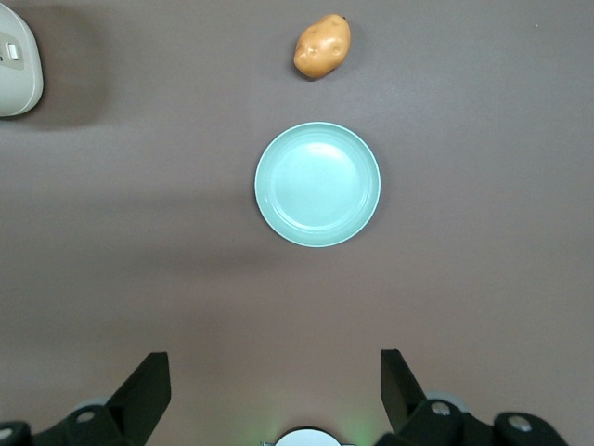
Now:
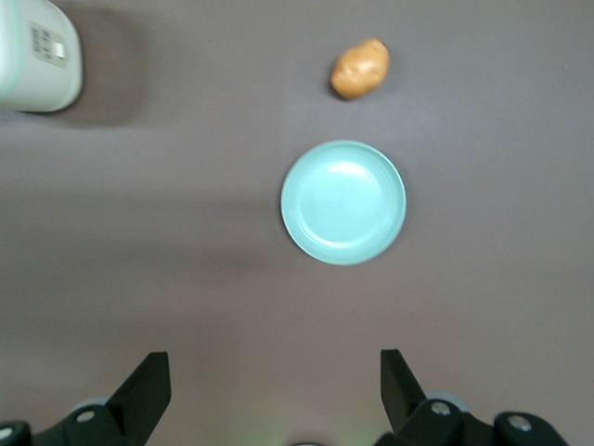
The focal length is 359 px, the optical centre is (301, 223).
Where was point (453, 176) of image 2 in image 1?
[428, 149]
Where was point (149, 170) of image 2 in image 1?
[121, 167]
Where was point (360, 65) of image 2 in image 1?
[321, 42]
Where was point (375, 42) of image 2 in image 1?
[334, 16]
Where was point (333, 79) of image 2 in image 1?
[296, 59]
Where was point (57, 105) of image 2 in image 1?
[20, 108]
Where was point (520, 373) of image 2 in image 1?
[510, 343]
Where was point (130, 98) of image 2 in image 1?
[94, 96]
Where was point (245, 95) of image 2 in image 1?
[209, 83]
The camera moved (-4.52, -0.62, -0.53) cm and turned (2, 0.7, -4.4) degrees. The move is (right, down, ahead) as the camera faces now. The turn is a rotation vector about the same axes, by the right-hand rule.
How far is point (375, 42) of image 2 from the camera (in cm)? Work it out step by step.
Match in image 1: (334, 16)
Lens distortion: small
Corrected for the turn = (334, 16) rotated by (-2, -0.7, 4.4) degrees = (344, 36)
Shift in x = 344 - 375 = -31 px
Pixels from centre = 344 - 301 = 43 px
Depth = (focal length × move right - pixels from centre × move ahead) / shift = (359 × (-4.52) - 43 × (-0.53)) / (-31) = (-1622.68 - (-22.79)) / (-31) = -1599.89 / (-31) = 51.6 cm
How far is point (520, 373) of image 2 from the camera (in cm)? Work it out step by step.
Match in image 1: (510, 343)
Lens distortion: small
Corrected for the turn = (510, 343) rotated by (-2, -0.7, 4.4) degrees = (497, 372)
Shift in x = 497 - 520 = -23 px
Pixels from centre = 497 - 301 = 196 px
Depth = (focal length × move right - pixels from centre × move ahead) / shift = (359 × (-4.52) - 196 × (-0.53)) / (-23) = (-1622.68 - (-103.88)) / (-23) = -1518.8 / (-23) = 66.0 cm
